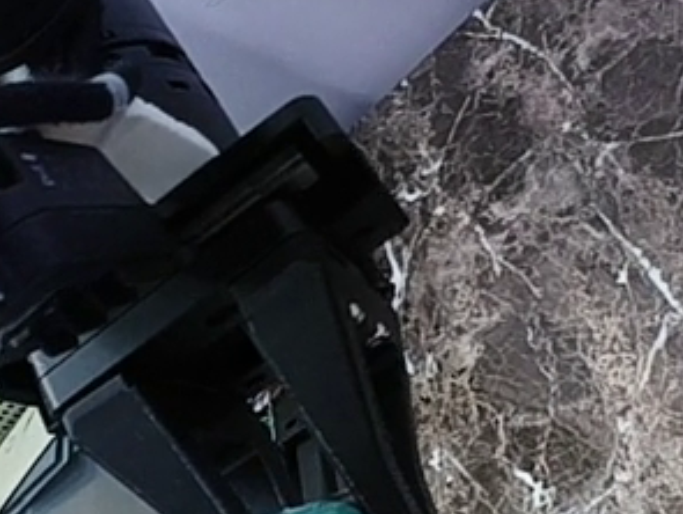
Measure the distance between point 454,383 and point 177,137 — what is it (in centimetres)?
32.3

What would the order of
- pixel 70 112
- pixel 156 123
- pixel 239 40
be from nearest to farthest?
1. pixel 70 112
2. pixel 156 123
3. pixel 239 40

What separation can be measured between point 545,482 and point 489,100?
287mm

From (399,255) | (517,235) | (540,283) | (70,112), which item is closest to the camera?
(70,112)

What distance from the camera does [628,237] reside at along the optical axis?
0.408 meters

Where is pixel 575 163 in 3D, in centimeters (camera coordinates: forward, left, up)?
(46.4, -14.1, 5.6)

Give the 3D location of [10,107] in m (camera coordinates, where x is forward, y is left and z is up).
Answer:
(0.099, 0.044, 0.020)

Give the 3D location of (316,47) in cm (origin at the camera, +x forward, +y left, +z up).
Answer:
(66.8, 2.0, 18.0)

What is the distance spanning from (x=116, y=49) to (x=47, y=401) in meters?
0.096

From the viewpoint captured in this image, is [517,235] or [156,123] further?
[517,235]

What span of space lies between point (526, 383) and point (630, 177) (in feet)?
0.422

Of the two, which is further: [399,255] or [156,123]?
[399,255]

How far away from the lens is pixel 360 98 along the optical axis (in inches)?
27.84

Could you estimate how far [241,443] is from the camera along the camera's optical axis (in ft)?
0.592

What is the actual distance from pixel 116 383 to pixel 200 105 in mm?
76

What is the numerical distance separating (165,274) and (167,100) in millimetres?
49

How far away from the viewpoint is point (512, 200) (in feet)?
1.602

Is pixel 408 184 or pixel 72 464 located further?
pixel 72 464

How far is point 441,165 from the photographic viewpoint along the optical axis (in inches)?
22.04

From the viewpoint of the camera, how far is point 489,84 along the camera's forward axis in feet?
1.841

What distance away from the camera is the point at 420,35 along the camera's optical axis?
0.677 meters

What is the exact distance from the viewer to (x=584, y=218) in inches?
17.20

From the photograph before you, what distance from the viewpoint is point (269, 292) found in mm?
157
